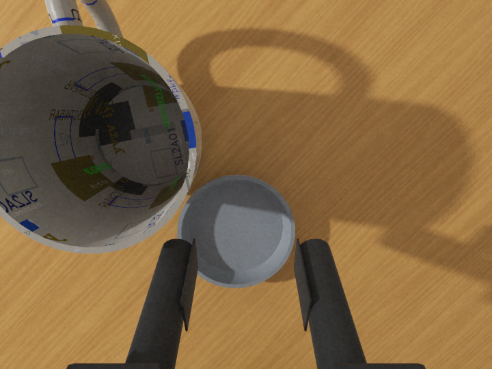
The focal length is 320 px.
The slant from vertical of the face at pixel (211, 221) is 90°.
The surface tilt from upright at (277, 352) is 90°.
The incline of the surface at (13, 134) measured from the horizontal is 88°.
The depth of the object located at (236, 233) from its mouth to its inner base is 1.1 cm.
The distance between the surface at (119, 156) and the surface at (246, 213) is 8.7 cm.
